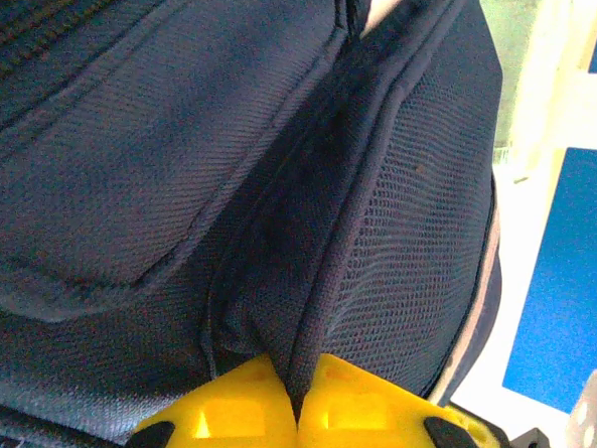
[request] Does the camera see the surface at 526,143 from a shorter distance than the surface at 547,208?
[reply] yes
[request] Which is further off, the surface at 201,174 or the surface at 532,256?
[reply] the surface at 532,256
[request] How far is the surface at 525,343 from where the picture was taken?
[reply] 66.9 centimetres
